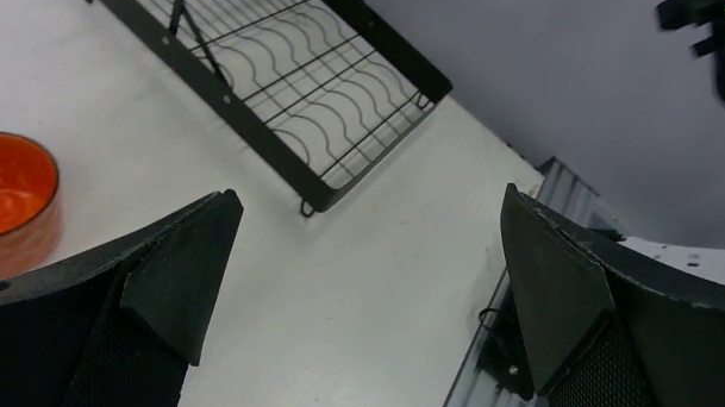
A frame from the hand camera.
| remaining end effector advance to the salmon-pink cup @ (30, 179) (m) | 0.154 |
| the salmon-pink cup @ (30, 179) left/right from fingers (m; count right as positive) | -0.284 |
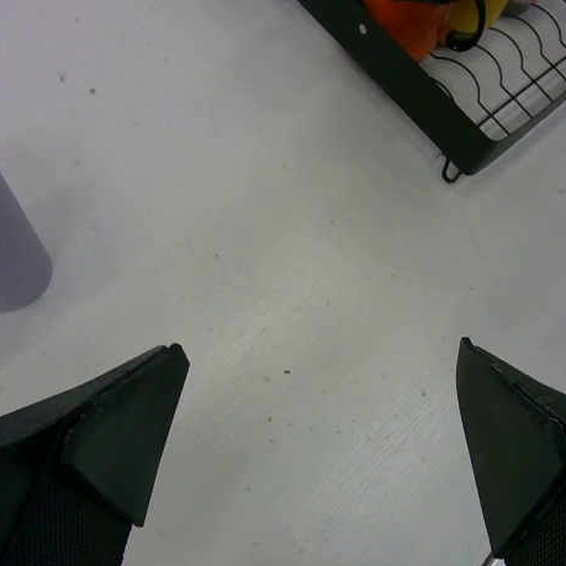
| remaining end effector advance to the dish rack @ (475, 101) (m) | 0.382 |
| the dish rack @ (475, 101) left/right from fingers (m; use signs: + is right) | +0.146 |
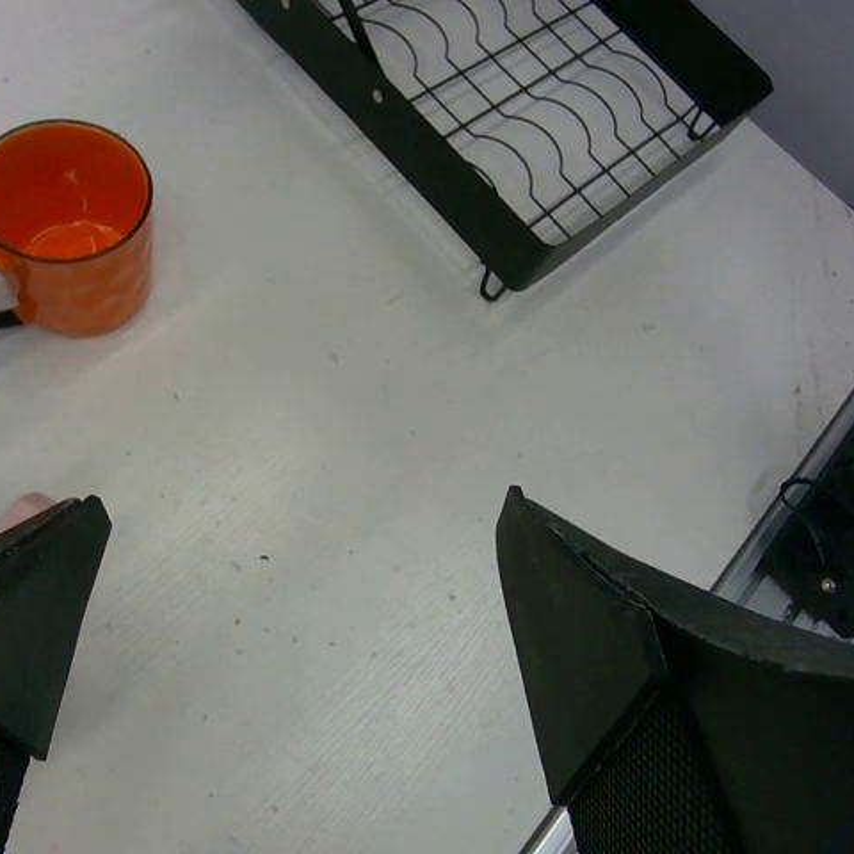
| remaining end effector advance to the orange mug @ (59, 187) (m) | 0.281 |
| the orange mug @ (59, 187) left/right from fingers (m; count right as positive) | -0.142 |
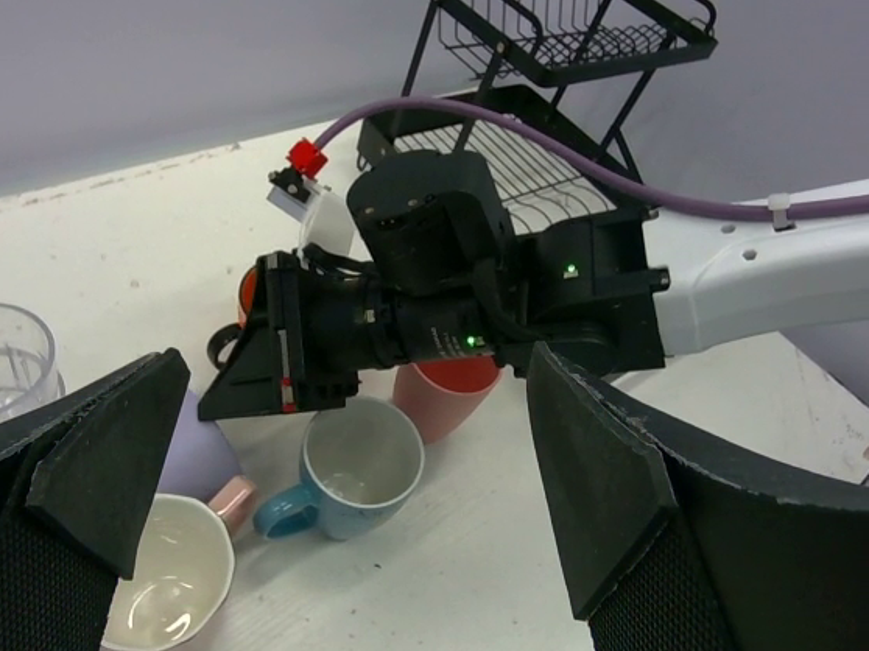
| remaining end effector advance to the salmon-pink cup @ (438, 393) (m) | 0.167 |
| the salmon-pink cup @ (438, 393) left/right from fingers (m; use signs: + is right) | +0.052 |
